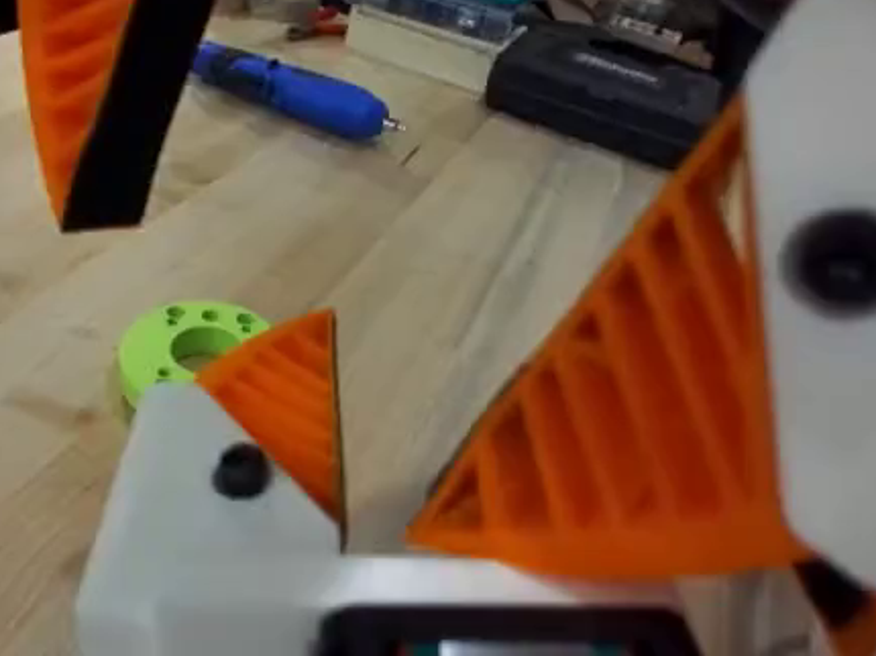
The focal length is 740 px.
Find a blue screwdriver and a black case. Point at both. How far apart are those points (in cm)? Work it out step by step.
Blue screwdriver: at (298, 96), depth ≈ 64.5 cm
Black case: at (626, 96), depth ≈ 69.7 cm
Gap across the image ≈ 30.6 cm
Depth gap = 69.7 - 64.5 = 5.2 cm
Distance = √(gap across the image² + depth gap²) = √(30.6² + 5.2²) = 31.0 cm
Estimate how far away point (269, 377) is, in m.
0.17
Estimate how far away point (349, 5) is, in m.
0.89
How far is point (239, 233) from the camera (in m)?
0.51
